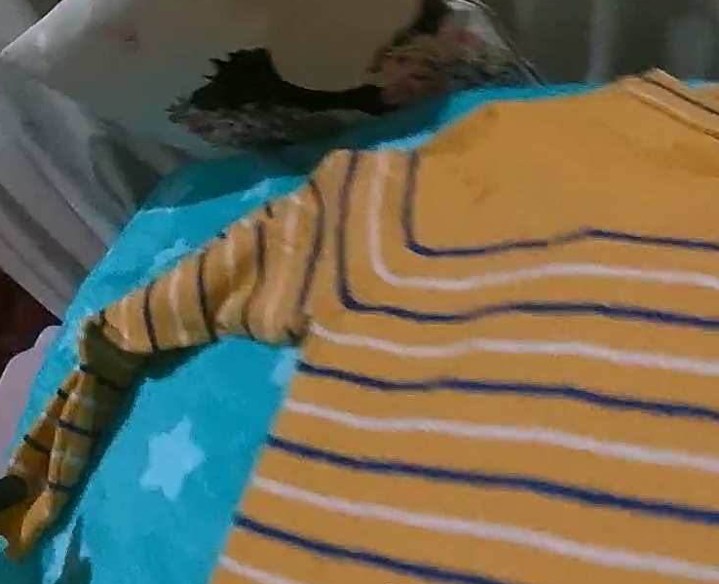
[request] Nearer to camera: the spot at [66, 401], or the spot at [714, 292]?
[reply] the spot at [714, 292]
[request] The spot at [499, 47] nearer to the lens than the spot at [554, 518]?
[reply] nope
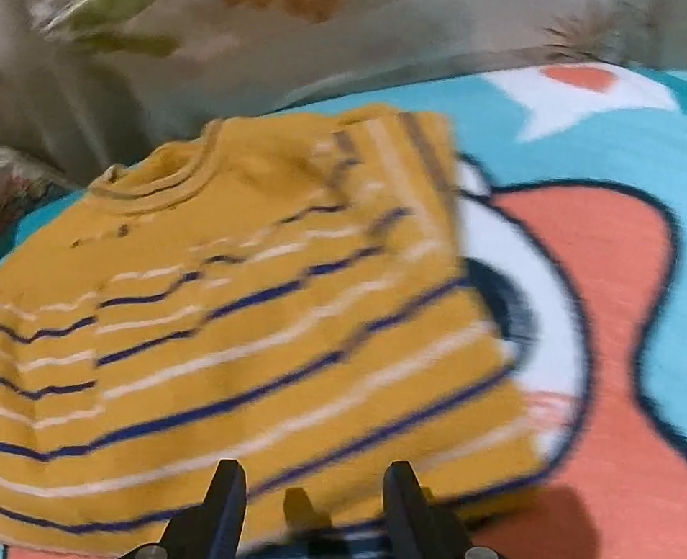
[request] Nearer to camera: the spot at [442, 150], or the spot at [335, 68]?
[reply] the spot at [442, 150]
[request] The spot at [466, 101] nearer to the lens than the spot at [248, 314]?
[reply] nope
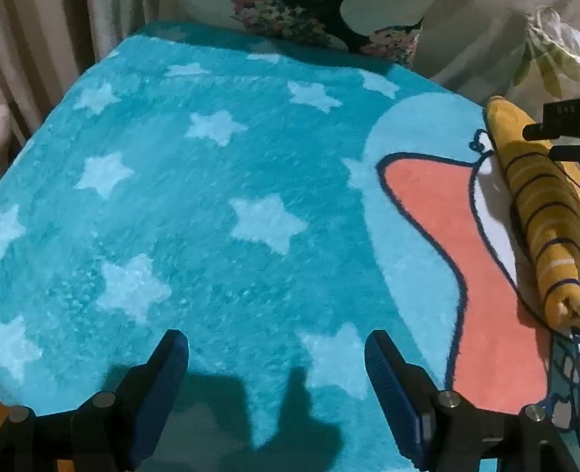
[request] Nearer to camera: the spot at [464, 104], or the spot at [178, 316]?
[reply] the spot at [178, 316]
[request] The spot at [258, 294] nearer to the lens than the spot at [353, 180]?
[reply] yep
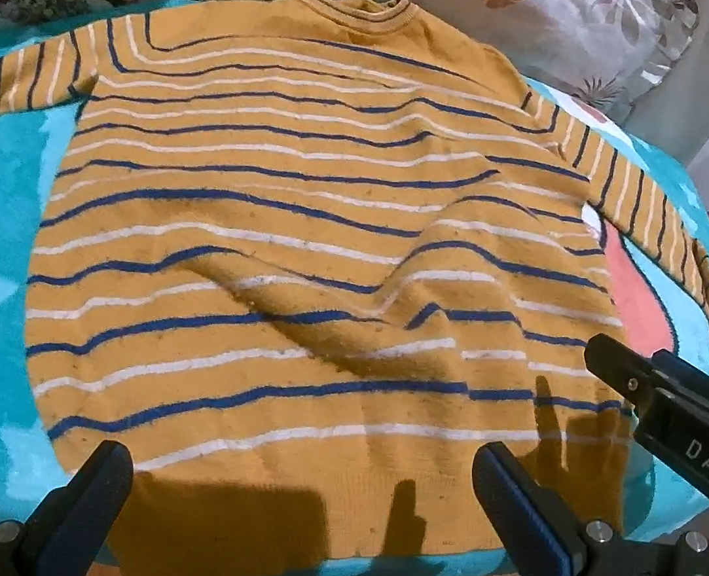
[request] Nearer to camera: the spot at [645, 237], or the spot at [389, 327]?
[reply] the spot at [389, 327]
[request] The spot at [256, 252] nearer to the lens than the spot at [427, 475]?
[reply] nope
